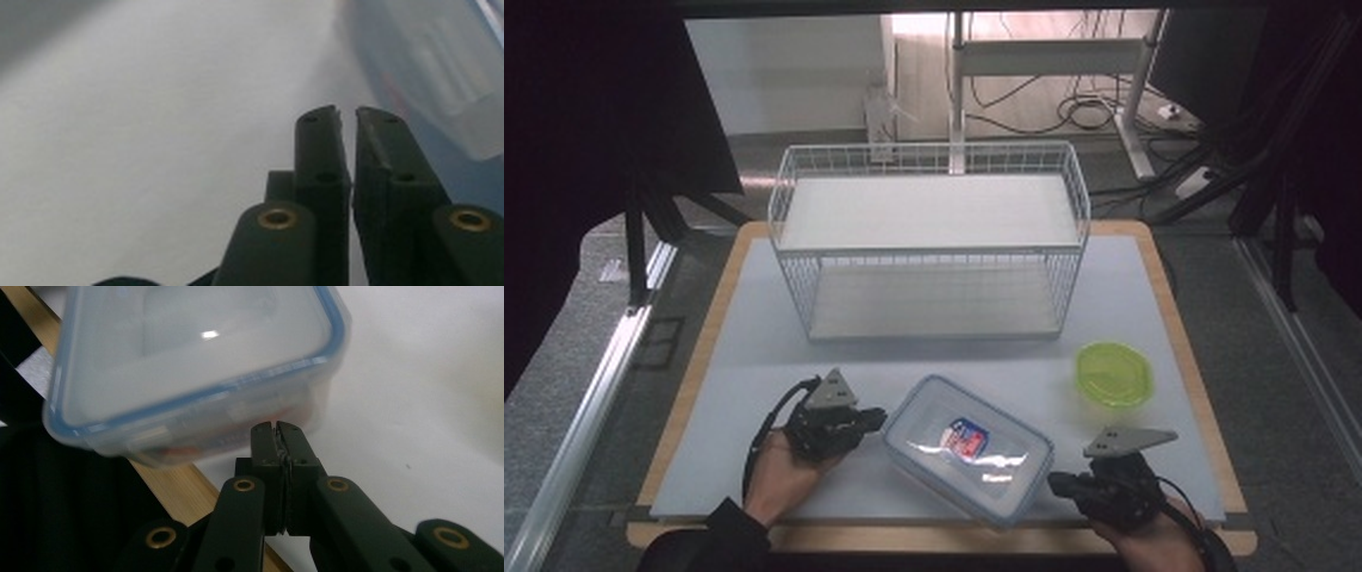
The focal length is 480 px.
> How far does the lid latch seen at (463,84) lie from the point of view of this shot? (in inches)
3.2
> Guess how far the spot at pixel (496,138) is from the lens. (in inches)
3.0
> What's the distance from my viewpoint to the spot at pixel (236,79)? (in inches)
6.3
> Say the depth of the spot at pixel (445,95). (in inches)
3.0
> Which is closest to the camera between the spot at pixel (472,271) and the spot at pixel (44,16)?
spot at pixel (472,271)
